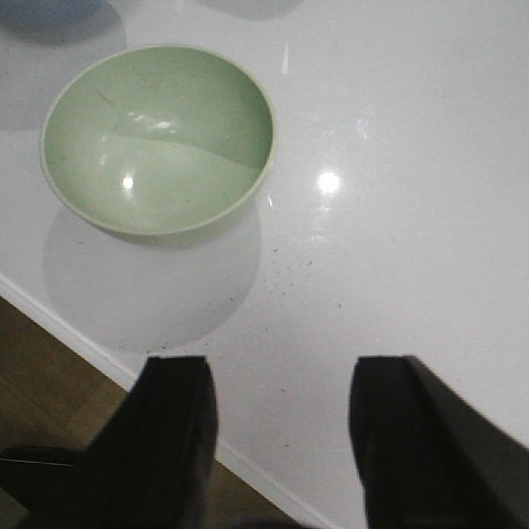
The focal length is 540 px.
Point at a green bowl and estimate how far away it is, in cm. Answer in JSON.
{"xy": [157, 142], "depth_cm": 36.0}
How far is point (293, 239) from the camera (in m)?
0.35
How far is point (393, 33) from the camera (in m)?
0.43
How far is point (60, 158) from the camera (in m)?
0.31
